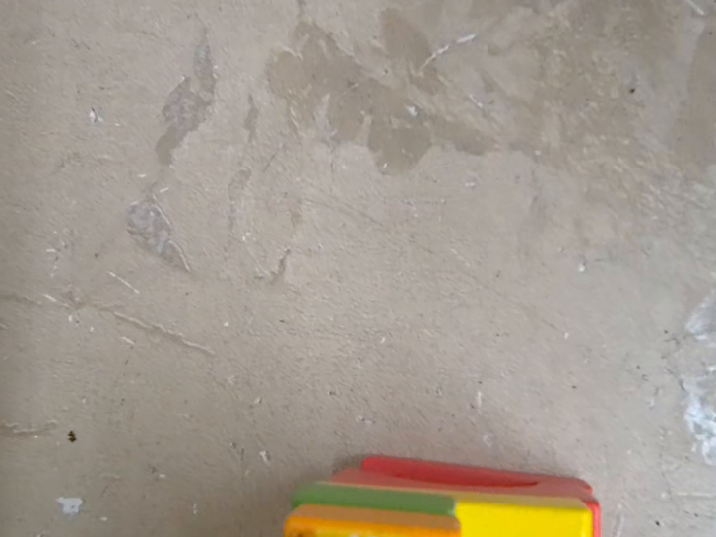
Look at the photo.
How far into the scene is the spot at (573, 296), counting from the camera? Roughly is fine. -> Roughly 19 cm
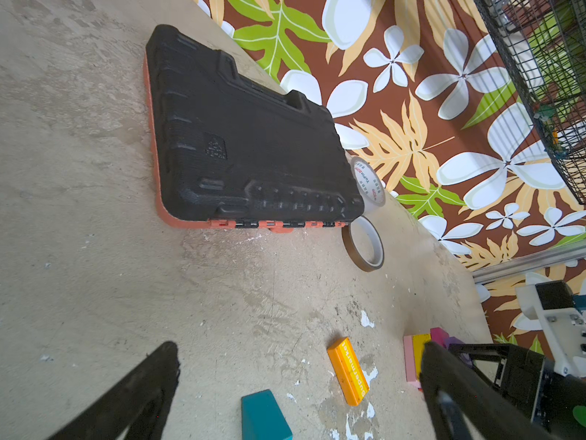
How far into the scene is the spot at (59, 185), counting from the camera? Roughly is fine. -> Roughly 19 cm
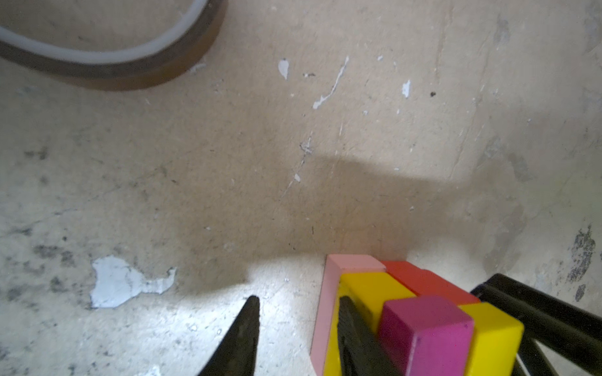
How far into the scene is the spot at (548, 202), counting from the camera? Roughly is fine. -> Roughly 19 cm
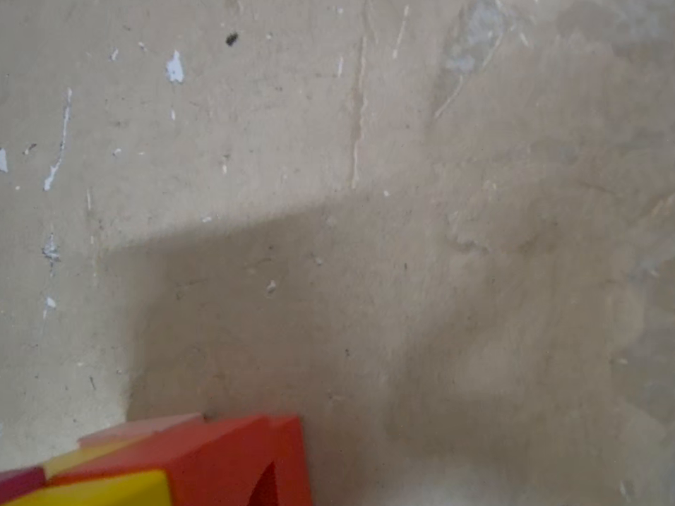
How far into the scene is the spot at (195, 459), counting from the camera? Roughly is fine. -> Roughly 10 cm
